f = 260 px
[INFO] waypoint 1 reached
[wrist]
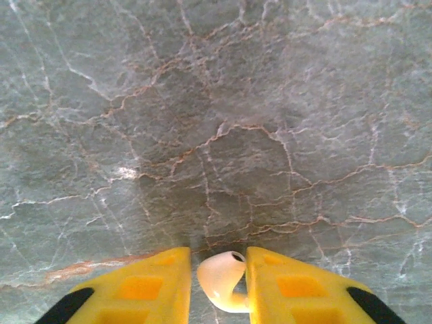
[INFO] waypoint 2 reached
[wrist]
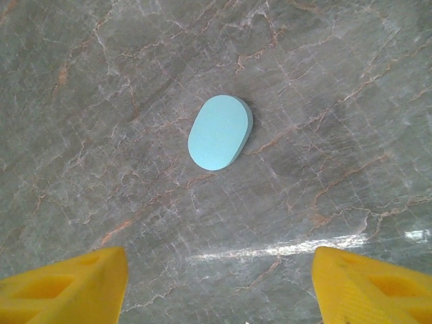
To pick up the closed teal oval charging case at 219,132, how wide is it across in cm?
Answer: about 4.3 cm
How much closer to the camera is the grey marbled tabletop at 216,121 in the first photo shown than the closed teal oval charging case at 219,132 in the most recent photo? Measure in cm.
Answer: 12.5 cm
